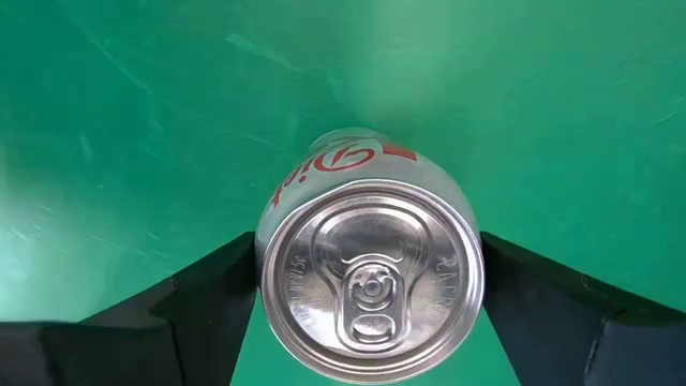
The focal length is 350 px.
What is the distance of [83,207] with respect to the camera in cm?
22.6

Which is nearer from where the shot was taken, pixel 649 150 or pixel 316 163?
pixel 316 163

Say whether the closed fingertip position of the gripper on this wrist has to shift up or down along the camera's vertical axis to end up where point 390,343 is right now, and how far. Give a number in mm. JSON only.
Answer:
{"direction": "down", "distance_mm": 22}

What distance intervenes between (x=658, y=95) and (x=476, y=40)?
115mm

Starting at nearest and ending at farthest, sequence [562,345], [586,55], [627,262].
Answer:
[562,345] < [586,55] < [627,262]

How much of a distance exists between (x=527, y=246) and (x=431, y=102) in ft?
0.391

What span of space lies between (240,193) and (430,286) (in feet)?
0.527

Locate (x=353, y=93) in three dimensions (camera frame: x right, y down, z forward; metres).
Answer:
(0.007, -0.058, 0.204)

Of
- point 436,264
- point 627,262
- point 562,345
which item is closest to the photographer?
point 562,345

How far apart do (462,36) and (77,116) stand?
0.755 ft

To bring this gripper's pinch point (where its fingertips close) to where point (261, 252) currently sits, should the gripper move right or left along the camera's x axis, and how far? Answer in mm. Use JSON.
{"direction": "left", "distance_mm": 32}

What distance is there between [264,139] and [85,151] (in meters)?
0.112

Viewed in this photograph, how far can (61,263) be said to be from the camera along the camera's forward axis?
0.240 m

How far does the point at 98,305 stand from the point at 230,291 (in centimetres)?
23.3

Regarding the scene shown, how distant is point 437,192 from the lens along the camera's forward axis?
3.42 inches

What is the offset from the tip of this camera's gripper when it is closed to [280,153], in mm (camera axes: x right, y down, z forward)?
(-48, -42, 106)

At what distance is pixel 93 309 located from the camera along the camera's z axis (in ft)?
0.822

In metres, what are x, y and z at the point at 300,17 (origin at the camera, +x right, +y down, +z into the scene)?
(-0.023, -0.096, 0.191)

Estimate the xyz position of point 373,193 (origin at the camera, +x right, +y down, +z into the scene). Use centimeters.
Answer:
(0.8, 0.0, 8.5)

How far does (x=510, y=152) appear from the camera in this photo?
215 mm

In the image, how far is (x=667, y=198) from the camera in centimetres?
22.4

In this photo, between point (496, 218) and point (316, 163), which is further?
point (496, 218)

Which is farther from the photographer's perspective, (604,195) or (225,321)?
(604,195)

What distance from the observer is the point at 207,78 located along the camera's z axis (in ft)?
0.658

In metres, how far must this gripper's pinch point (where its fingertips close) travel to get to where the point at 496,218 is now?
0.150

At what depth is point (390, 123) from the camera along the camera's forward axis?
0.210m

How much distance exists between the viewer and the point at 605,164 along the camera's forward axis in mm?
217
